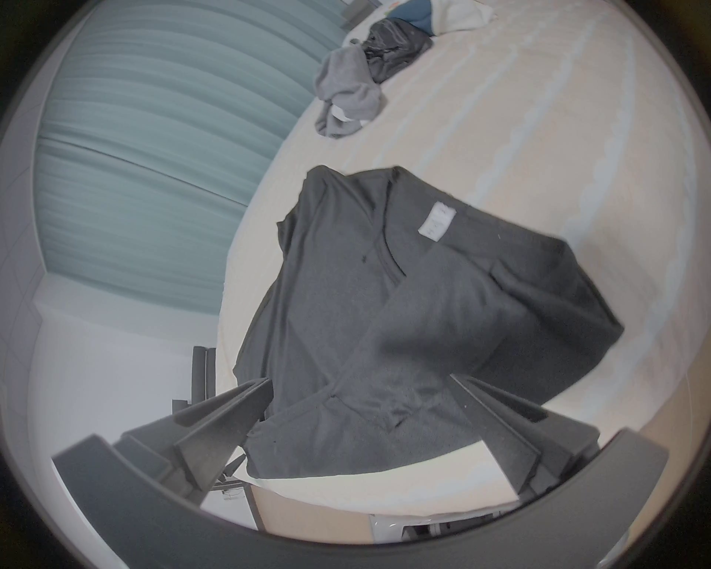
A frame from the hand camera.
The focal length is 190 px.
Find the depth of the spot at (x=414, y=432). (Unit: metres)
0.111 metres.
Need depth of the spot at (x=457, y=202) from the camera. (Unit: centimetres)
13.8 centimetres.
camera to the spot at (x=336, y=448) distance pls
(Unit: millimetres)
154 millimetres.
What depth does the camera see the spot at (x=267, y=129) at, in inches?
40.6 inches.
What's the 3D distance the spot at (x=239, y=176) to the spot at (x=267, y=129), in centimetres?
40.2 centimetres.
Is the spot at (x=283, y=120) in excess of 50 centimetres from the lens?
Yes.
